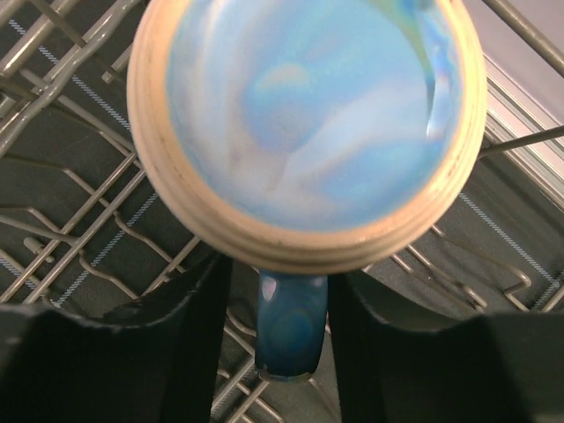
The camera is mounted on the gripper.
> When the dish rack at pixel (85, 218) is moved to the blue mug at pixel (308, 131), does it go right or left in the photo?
right
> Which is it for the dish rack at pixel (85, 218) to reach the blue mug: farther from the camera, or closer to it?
closer
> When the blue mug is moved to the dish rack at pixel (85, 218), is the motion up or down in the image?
down
